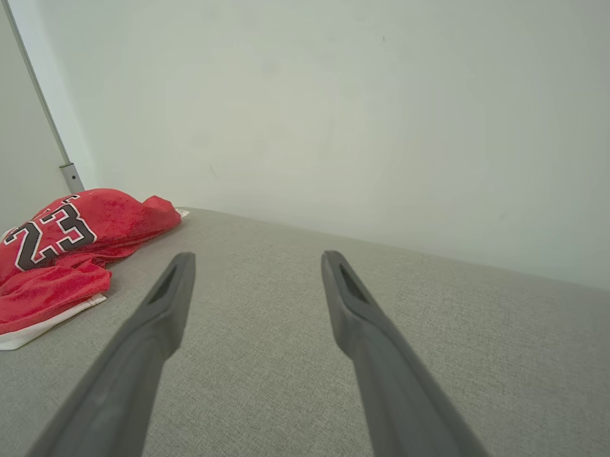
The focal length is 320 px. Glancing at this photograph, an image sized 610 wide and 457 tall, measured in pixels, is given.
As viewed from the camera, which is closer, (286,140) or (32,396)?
(32,396)

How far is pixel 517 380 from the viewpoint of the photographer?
0.769 feet

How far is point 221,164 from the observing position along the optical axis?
709 millimetres

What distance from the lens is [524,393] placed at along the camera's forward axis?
8.88 inches

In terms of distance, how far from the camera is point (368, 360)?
73 millimetres

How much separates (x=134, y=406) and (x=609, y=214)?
536 millimetres

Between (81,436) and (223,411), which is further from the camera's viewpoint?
(223,411)

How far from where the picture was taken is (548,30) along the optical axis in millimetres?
371

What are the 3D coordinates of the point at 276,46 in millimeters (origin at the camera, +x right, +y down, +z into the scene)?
(-48, -306, 531)

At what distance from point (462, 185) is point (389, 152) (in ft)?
0.376

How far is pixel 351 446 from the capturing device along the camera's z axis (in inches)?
7.82

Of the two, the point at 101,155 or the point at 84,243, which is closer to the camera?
the point at 84,243

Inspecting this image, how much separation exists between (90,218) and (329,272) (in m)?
0.402

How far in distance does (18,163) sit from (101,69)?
1.265ft

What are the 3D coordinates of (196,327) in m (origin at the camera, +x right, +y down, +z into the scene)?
(-0.102, 0.093, 0.289)

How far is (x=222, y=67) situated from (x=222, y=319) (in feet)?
1.654

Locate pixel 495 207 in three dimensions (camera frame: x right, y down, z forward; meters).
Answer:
(0.263, -0.029, 0.475)

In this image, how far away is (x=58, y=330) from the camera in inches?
11.98

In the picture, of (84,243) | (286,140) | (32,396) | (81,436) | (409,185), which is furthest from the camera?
(286,140)

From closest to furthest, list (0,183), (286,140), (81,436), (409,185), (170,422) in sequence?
(81,436) < (170,422) < (409,185) < (286,140) < (0,183)

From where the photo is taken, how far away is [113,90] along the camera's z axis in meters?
0.795

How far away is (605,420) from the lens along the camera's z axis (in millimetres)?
206

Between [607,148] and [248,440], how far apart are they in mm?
481
